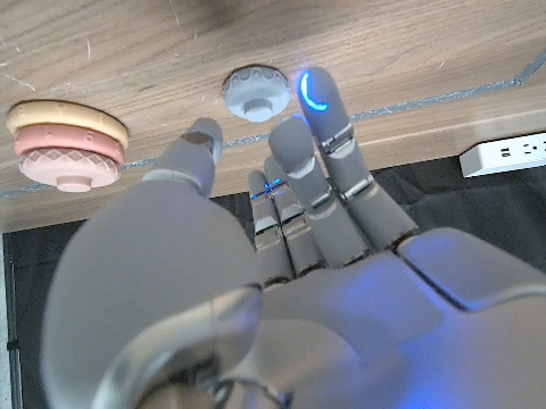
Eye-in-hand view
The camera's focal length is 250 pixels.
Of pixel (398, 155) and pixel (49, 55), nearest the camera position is pixel (49, 55).
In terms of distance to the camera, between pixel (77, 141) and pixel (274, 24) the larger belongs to pixel (77, 141).
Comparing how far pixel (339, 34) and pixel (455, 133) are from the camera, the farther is pixel (455, 133).
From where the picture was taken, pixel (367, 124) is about 32.7 cm away.
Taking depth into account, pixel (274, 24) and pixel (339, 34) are 4.9 cm apart.
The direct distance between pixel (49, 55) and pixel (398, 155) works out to 47.9 cm.
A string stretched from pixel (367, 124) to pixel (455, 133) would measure 17.5 cm.
